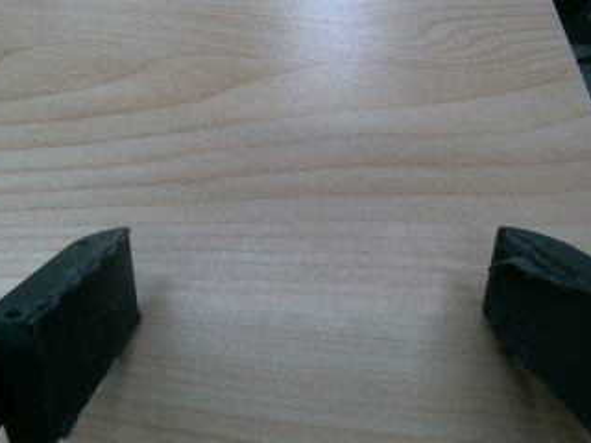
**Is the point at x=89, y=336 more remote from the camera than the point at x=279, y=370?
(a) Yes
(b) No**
b

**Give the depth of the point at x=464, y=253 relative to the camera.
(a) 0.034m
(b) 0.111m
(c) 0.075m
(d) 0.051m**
b

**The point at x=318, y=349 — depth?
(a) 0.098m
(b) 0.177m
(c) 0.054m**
a

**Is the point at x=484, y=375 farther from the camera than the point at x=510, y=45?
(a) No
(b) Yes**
a

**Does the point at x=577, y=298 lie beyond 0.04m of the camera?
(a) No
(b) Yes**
b

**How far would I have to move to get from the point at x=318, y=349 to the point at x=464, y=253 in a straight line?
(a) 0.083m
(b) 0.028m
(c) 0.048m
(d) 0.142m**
c

